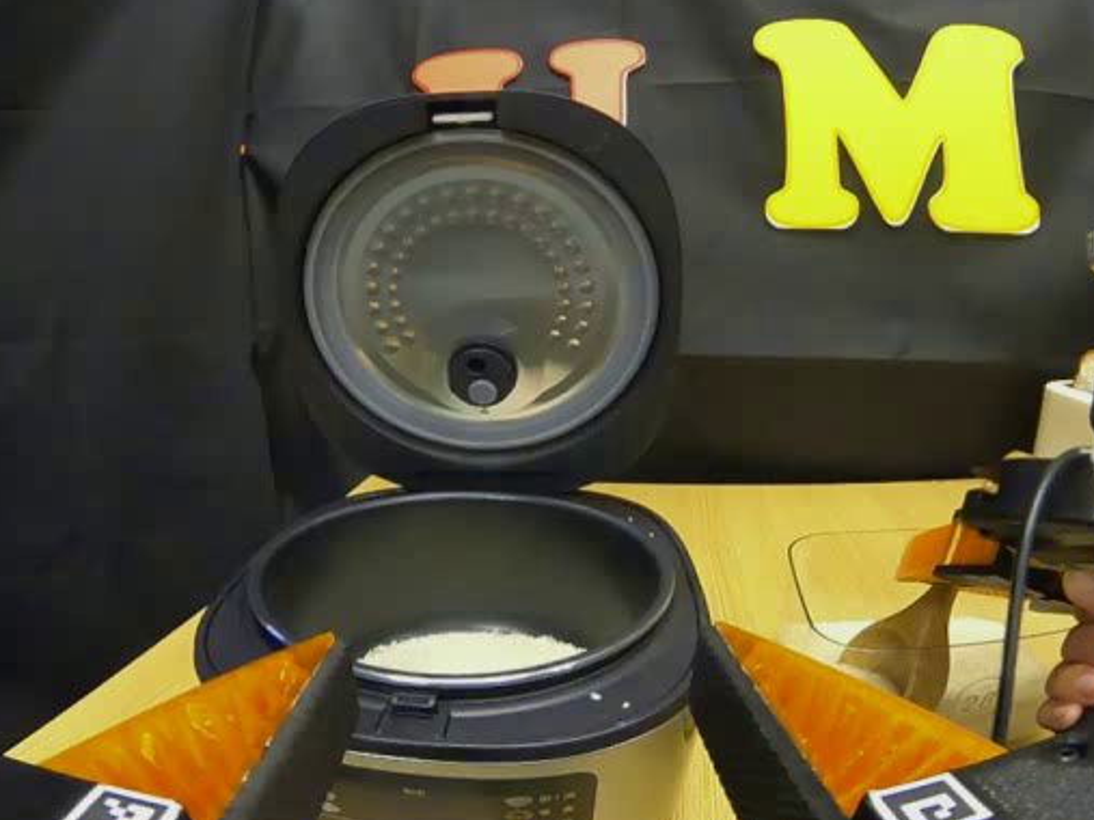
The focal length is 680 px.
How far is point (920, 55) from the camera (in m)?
0.615
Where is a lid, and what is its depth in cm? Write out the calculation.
Pixel: (473, 208)
Endpoints: (292, 291), (676, 291)
Apparent size = 676 - 292 = 384 px
Real size ≈ 20.1 cm
Distance = focal length · real size / apparent size = 680 · 20.1 / 384 = 35.6 cm
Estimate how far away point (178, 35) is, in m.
0.777
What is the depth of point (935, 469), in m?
0.723
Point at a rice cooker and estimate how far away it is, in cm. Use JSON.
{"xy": [473, 333], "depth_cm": 36.8}
